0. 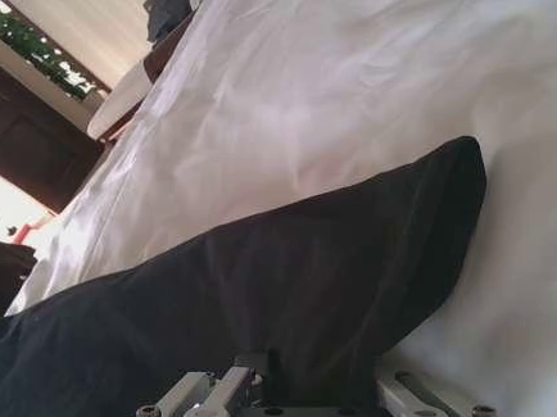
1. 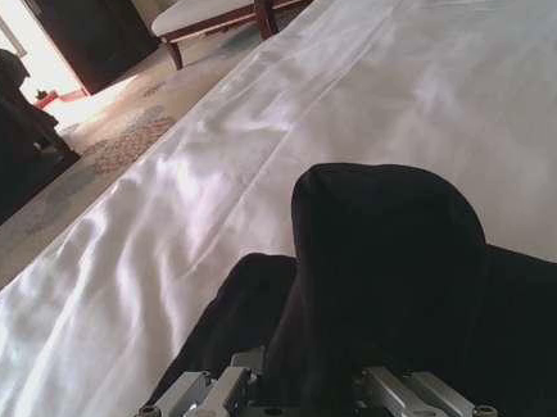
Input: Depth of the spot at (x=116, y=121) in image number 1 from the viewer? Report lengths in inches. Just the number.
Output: 138.8
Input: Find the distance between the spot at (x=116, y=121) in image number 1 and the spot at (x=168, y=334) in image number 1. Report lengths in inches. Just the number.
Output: 134.2
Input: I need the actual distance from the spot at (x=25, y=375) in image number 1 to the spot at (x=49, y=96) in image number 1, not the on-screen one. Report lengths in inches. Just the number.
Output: 203.6
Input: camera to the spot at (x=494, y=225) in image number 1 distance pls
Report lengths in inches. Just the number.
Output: 12.7
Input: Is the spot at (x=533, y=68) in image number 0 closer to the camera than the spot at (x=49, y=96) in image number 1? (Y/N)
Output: Y
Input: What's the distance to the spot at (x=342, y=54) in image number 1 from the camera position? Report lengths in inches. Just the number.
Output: 25.2
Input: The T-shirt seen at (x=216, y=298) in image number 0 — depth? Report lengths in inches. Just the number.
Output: 11.2
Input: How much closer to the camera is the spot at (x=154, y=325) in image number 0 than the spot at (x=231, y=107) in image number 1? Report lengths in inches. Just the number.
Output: 14.8
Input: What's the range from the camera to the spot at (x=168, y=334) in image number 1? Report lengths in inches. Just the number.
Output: 14.1
